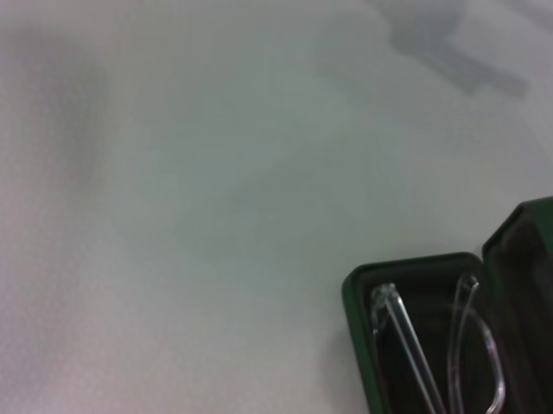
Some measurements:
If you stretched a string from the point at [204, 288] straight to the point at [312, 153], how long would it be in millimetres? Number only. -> 91
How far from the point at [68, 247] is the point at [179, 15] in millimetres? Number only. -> 144
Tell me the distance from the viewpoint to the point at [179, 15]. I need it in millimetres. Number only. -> 291
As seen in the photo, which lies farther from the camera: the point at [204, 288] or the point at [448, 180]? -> point at [448, 180]
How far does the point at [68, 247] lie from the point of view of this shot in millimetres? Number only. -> 227
